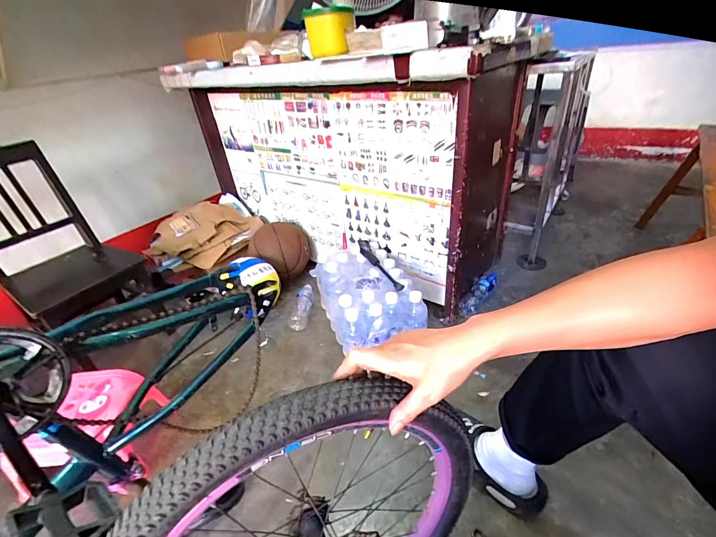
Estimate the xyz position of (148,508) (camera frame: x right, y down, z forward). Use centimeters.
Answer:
(-18.6, 21.3, 30.3)

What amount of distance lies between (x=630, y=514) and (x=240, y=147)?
154.0cm

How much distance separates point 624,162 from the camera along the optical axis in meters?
2.015

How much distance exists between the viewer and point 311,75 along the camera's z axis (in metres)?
0.848

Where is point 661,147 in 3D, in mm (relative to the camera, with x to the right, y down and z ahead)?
(1781, -710, 2006)

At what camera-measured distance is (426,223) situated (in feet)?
3.369

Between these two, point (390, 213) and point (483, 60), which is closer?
point (483, 60)

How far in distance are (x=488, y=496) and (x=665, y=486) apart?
1.126 ft

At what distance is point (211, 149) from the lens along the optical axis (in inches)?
56.27

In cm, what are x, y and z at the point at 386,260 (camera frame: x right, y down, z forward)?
(8.7, -2.5, 106.2)

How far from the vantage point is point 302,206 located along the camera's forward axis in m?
1.332

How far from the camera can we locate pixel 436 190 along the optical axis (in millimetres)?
947

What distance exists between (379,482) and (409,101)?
876mm

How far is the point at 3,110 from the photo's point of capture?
105.4 centimetres

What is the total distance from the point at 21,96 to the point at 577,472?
5.946ft

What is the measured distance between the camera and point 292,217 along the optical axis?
1.394 meters

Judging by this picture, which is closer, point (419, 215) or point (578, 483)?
point (578, 483)

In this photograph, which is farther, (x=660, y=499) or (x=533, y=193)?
(x=533, y=193)

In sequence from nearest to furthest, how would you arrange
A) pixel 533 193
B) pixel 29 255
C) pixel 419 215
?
1. pixel 419 215
2. pixel 29 255
3. pixel 533 193

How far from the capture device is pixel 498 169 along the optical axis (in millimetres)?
1090

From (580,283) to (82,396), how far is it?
3.290 feet

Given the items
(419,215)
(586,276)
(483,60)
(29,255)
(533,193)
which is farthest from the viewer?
(533,193)

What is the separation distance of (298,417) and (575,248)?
1442 millimetres
